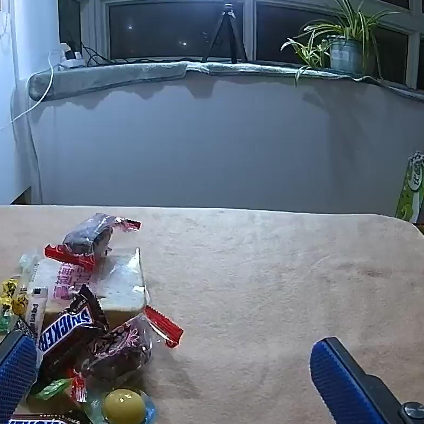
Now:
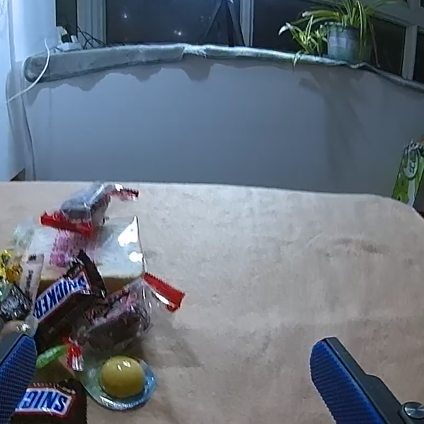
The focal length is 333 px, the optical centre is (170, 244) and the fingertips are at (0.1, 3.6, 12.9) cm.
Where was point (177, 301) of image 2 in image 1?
[176, 337]
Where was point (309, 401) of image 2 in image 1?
out of view
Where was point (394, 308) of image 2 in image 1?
[394, 333]
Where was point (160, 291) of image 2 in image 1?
[160, 327]
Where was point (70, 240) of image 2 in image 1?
[73, 273]
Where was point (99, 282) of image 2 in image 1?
[101, 316]
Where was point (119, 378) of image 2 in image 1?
[121, 409]
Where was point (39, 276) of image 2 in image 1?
[43, 309]
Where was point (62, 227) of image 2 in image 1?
[66, 260]
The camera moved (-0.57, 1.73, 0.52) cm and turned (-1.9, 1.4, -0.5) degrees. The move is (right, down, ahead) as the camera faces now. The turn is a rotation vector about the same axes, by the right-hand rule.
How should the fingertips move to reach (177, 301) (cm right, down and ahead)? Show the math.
In image 1: (176, 337)
Lens distortion: too large to triangulate
Depth by eye ≈ 20.4 cm
Right of the camera = (x - centre x) · depth / focal length = (177 - 170) · 20.4 / 333 = 0.4 cm
Down from the camera = (y - centre y) · depth / focal length = (301 - 244) · 20.4 / 333 = 3.5 cm
Offset = (right, down, depth) - fingertips = (0.4, 3.5, 20.4) - (0.1, 3.6, 12.9) = (0.3, -0.1, 7.5) cm
Between the fingers? no
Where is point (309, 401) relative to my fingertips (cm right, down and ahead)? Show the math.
In image 1: out of view, so can't triangulate
Depth by eye ≈ 17.9 cm
Right of the camera ≈ 8.7 cm
Down from the camera ≈ 9.9 cm
Offset = (right, down, depth) - fingertips = (8.7, 9.9, 17.9) - (0.1, 3.6, 12.9) = (8.6, 6.3, 5.0) cm
Between the fingers? no
